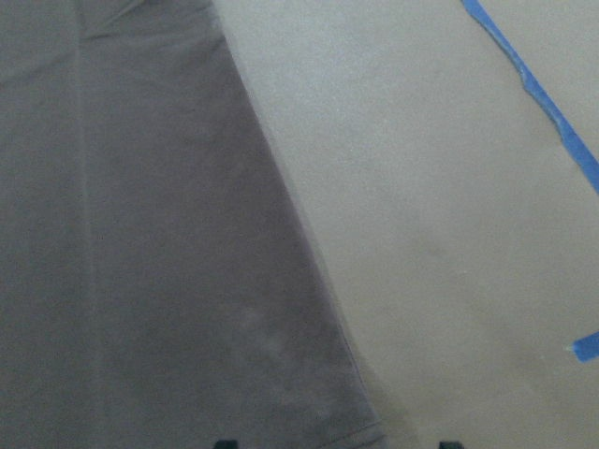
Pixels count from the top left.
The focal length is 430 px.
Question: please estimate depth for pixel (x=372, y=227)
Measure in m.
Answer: 0.244 metres.

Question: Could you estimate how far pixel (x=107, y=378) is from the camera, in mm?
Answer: 238 millimetres.

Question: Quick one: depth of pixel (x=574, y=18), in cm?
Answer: 27.0 centimetres.

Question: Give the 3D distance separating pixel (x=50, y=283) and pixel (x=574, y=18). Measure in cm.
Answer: 36.4 centimetres.

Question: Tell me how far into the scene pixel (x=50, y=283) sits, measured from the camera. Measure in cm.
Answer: 26.3 centimetres.

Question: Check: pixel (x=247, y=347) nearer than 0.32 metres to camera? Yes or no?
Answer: Yes.

